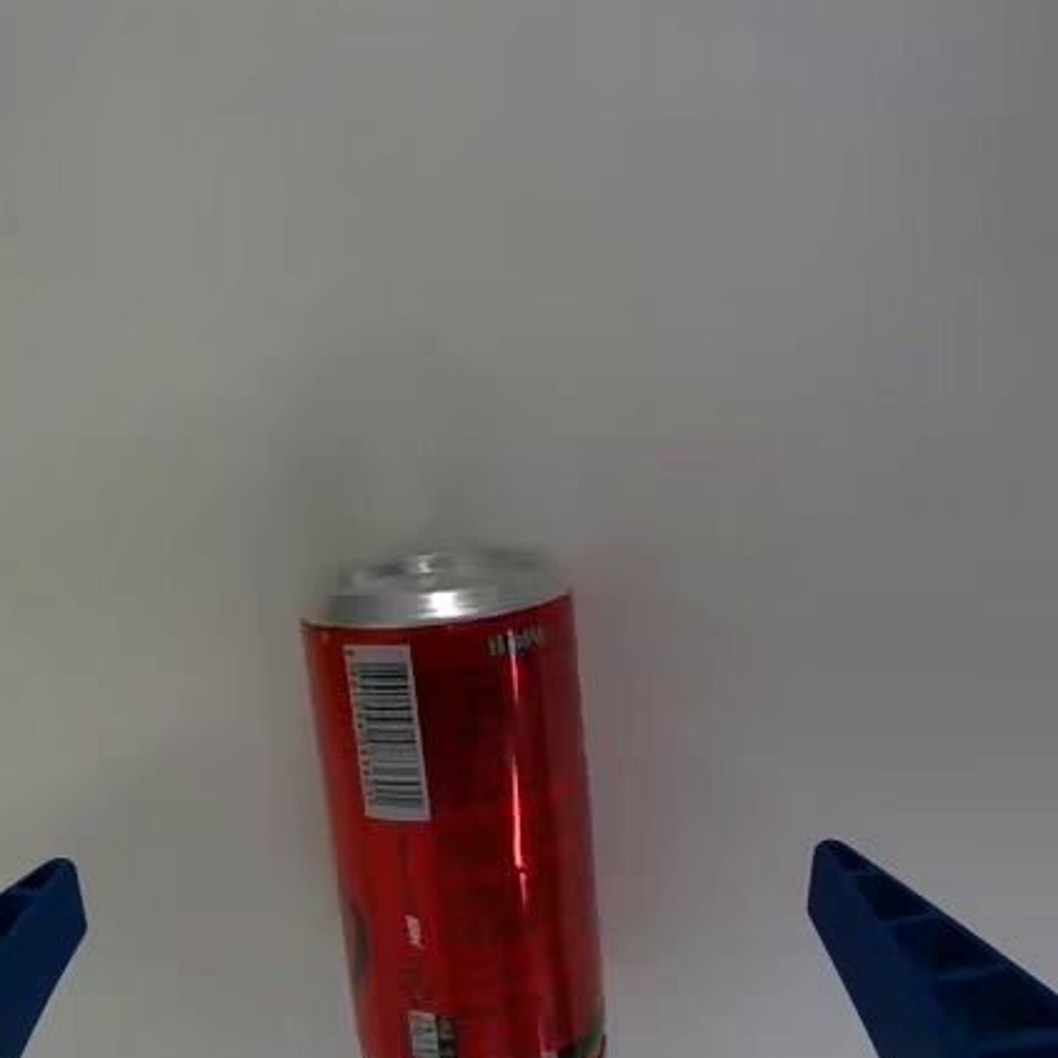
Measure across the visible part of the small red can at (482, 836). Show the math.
Real size ≈ 5.0 cm
Edge pixels: (333, 849), (590, 827)
Size in pixels = sqrt((590 - 333)^2 + (849 - 827)^2) = 258 px
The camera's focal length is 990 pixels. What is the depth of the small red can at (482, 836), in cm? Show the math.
Distance from the camera = focal length * real size / size in pixels = 990 * 5.0 / 258 = 19.2 cm
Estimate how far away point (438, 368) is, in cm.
20.9
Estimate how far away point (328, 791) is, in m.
0.188
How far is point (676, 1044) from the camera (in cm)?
22.7
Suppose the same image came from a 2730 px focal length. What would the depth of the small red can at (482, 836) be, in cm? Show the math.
Distance from the camera = focal length * real size / size in pixels = 2730 * 5.0 / 258 = 52.9 cm
